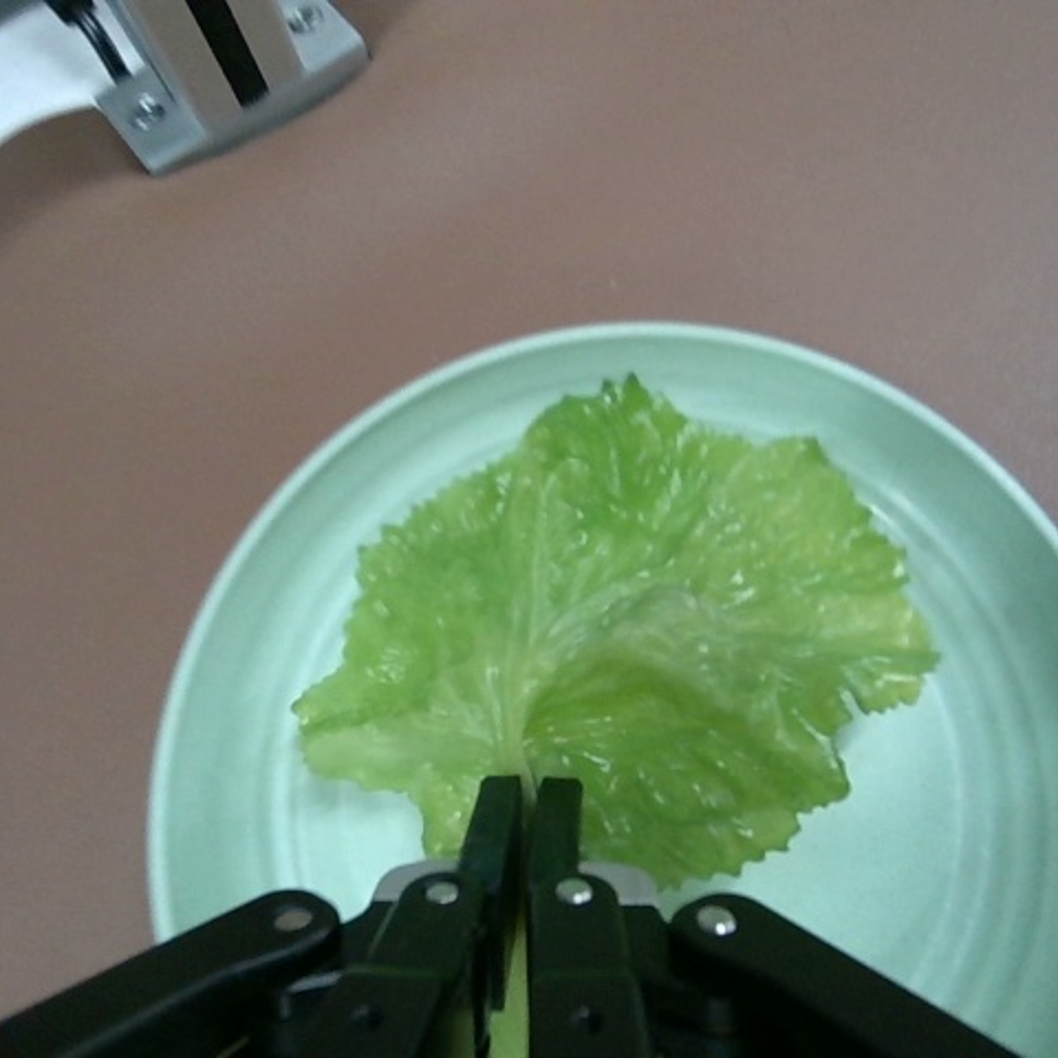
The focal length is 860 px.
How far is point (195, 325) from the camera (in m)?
0.242
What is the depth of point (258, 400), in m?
0.232
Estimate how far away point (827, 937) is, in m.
0.173
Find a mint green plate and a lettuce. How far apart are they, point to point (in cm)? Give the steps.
Mint green plate: at (995, 860), depth ≈ 17.5 cm
Lettuce: at (651, 607), depth ≈ 16.5 cm
Difference in the image plane ≈ 8.9 cm
Depth difference = 17.5 - 16.5 = 1.0 cm
Distance = √(difference in the image plane² + depth difference²) = √(8.9² + 1.0²) = 9.0 cm
